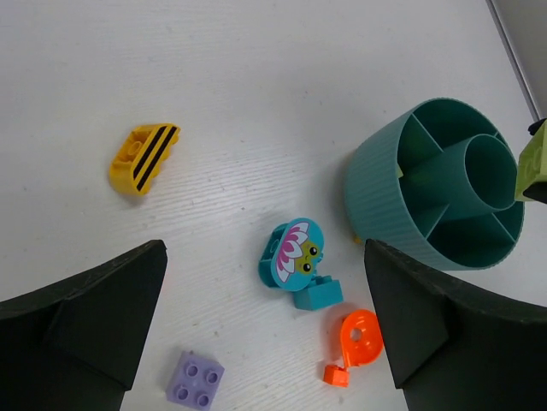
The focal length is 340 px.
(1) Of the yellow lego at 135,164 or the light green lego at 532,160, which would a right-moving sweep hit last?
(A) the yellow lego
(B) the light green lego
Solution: (B) the light green lego
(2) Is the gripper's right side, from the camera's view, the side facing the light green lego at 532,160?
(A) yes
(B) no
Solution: (A) yes
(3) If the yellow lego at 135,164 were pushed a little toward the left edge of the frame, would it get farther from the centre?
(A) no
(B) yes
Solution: (B) yes
